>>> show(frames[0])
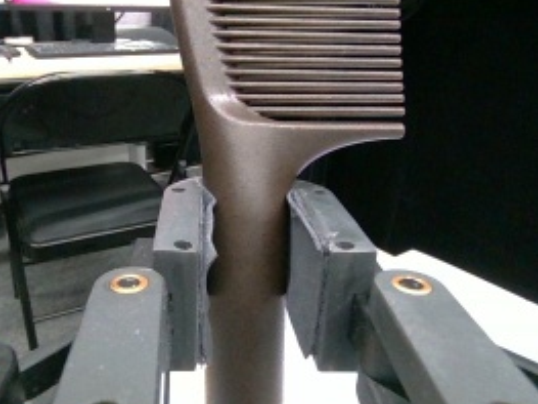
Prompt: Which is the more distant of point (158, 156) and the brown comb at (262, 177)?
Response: Point (158, 156)

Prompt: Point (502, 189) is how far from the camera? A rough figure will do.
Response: Approx. 97 cm

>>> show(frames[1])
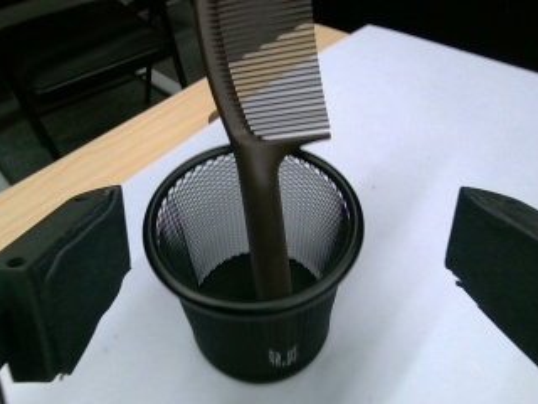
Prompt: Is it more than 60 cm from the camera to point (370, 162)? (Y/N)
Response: N

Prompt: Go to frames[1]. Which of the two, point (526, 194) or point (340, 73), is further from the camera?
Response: Point (340, 73)

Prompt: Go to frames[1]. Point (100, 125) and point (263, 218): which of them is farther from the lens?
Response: Point (100, 125)

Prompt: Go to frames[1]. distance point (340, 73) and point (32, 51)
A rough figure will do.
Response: Approx. 88 cm

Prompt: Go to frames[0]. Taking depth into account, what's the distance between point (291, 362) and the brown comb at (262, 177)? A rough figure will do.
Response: Approx. 29 cm

